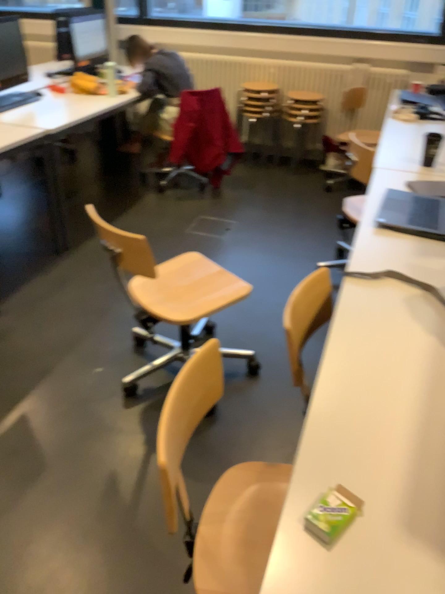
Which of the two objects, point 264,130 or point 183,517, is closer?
point 183,517

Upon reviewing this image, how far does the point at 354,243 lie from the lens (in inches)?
66.0

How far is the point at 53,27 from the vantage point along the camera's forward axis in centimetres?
402

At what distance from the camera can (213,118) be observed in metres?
3.83

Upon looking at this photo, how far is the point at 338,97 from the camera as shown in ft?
14.6

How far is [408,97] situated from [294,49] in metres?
1.30

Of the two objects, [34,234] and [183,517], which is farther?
[34,234]

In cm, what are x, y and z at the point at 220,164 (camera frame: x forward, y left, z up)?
(396, 1, 100)

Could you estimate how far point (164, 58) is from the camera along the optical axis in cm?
375

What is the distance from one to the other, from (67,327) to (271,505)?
5.14 ft

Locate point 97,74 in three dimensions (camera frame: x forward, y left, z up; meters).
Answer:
(3.60, 0.90, 1.56)

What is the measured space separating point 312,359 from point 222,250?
44.1 inches

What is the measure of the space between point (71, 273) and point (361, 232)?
69.5 inches

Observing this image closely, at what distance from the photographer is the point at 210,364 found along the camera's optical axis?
1095 mm

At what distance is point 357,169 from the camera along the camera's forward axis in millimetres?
2545

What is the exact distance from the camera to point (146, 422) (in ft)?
6.23

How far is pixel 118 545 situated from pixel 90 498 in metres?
0.19

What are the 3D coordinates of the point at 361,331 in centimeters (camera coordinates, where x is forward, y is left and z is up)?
(121, -34, -10)

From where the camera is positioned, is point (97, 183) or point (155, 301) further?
point (97, 183)

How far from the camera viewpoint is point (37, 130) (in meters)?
2.73

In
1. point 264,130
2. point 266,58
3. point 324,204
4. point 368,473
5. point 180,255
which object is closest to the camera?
point 368,473

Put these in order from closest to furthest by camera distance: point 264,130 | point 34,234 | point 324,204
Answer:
point 34,234 → point 324,204 → point 264,130

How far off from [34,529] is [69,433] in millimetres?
375
